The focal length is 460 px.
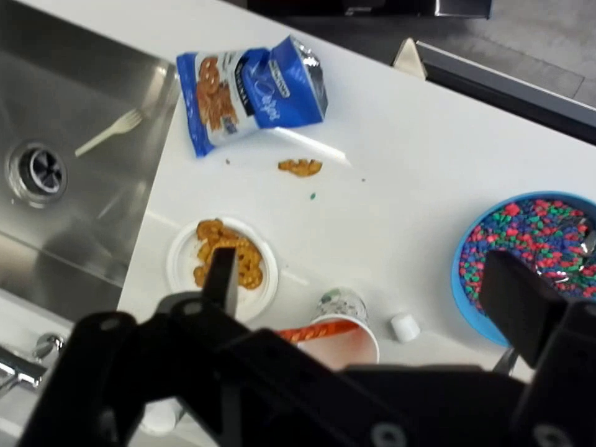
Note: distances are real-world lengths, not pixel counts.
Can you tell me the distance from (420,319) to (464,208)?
0.151 meters

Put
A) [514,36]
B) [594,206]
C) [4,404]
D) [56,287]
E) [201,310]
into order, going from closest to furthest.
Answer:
[201,310]
[594,206]
[4,404]
[56,287]
[514,36]

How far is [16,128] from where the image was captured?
0.848m

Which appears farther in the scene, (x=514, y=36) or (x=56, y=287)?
(x=514, y=36)

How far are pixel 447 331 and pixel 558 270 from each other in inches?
5.81

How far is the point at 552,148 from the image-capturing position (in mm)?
534

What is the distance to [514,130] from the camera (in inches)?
21.06

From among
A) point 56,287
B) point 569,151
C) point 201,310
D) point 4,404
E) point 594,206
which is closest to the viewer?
point 201,310

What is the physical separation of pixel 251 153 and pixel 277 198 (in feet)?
0.219

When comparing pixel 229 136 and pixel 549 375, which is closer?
pixel 549 375

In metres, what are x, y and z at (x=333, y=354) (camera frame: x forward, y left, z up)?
(0.598, -0.046, -0.171)

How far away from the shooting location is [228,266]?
143 mm

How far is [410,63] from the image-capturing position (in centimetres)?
56.6

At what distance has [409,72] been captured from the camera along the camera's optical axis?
1.854 ft

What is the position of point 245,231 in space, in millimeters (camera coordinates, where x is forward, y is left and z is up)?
(596, 70, -10)

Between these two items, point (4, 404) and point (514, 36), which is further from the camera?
point (514, 36)

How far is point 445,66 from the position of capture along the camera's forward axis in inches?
22.51

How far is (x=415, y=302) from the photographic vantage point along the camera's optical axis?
1.935ft

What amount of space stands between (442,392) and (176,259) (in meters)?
0.565

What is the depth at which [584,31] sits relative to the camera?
1.382 metres

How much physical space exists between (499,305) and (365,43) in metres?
1.425

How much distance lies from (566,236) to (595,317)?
0.444m

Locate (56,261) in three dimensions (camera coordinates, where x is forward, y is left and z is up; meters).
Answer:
(0.842, 0.460, -0.073)
